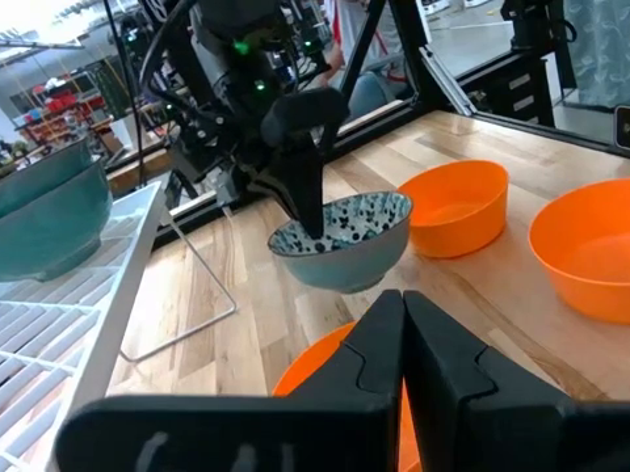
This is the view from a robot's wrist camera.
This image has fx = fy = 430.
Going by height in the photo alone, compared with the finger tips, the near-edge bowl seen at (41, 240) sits higher.
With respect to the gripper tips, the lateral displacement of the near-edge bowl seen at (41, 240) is 212 mm to the left.
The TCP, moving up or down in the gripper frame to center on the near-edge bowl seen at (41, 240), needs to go 33 mm down.
